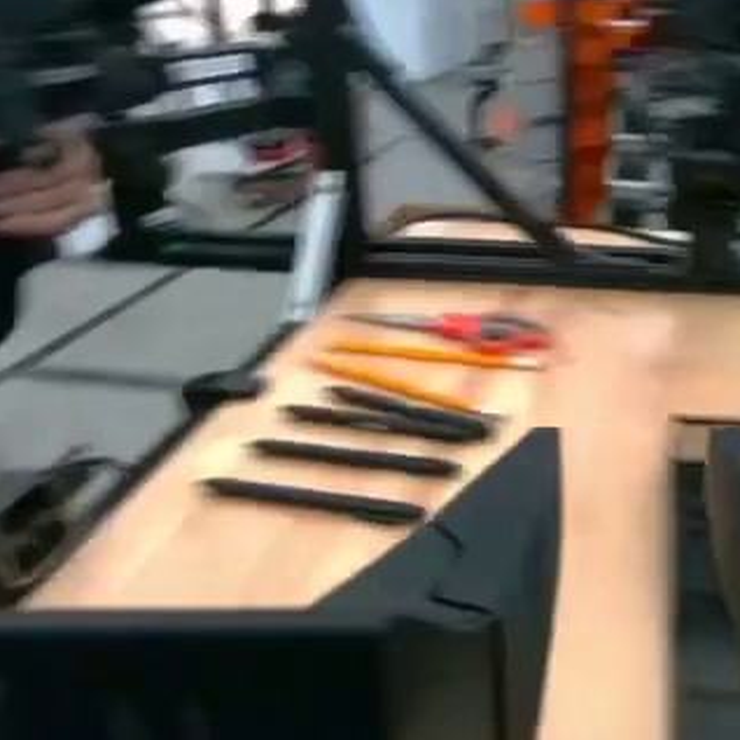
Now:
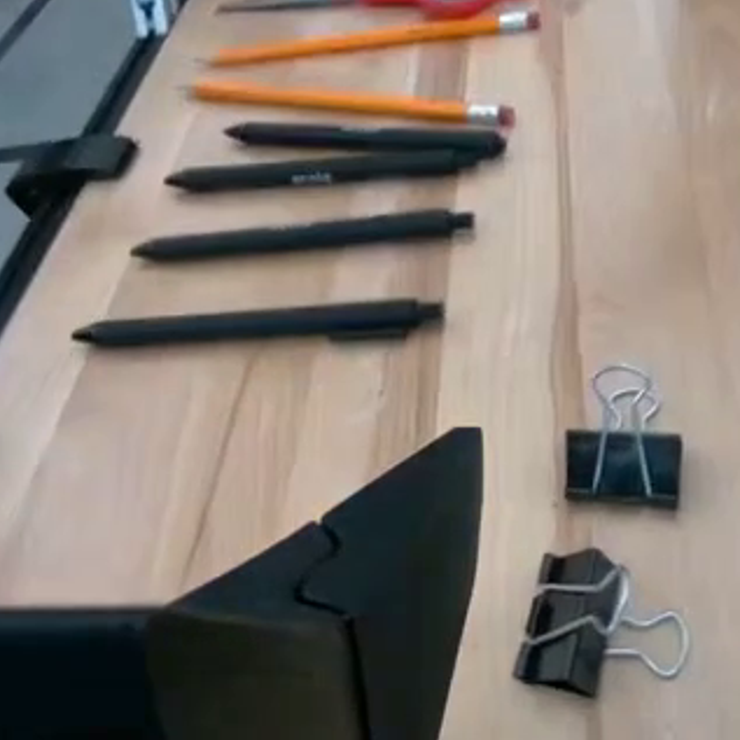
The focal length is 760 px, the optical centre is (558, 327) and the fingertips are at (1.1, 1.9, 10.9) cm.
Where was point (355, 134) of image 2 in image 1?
[402, 406]
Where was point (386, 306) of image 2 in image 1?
[399, 504]
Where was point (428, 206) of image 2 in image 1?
[435, 456]
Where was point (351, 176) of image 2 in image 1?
[395, 429]
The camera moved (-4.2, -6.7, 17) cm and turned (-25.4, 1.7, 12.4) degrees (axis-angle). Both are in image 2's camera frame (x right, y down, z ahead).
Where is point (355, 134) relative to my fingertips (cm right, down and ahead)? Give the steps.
In image 1: (402, 406)
Lens distortion: small
Without the rotation = (402, 406) rotated by (25.4, -1.7, -12.4) degrees = (354, 98)
Disparity in y = 98 − 134 = -36 px
Pixels from centre = 98 − 327 = -229 px
Depth = (focal length × move down − pixels from centre × move ahead) ÷ disparity = (760 × (-6.7) − (-229) × 17) ÷ (-36) = (-5092 − (-3893)) ÷ (-36) = -1199 ÷ (-36) = 33.3 cm
Right of the camera = (x − centre x) × depth ÷ focal length = (355 − 558) × 33.3 ÷ 760 = -8.9 cm
Down from the camera = (y − centre y) × depth ÷ focal length = (134 − 327) × 33.3 ÷ 760 = -8.5 cm
From the fingertips = (right, down, depth) − fingertips = (-8.9, -8.5, 33.3) − (1.1, 1.9, 10.9) = (-10.0, -10.4, 22.4) cm
Between the fingers? no
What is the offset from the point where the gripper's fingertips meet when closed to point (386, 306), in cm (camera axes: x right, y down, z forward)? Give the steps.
In image 1: (399, 504)
Lens distortion: small
Without the rotation = (399, 504) rotated by (25.4, -1.7, -12.4) degrees = (382, 197)
Disparity in y = 197 − 306 = -109 px
Pixels from centre = 197 − 327 = -130 px
Depth = (focal length × move down − pixels from centre × move ahead) ÷ disparity = (760 × (-6.7) − (-130) × 17) ÷ (-109) = (-5092 − (-2210)) ÷ (-109) = -2882 ÷ (-109) = 26.4 cm
Right of the camera = (x − centre x) × depth ÷ focal length = (386 − 558) × 26.4 ÷ 760 = -6.0 cm
Down from the camera = (y − centre y) × depth ÷ focal length = (306 − 327) × 26.4 ÷ 760 = -0.7 cm
From the fingertips = (right, down, depth) − fingertips = (-6.0, -0.7, 26.4) − (1.1, 1.9, 10.9) = (-7.1, -2.6, 15.5) cm
Between the fingers? no
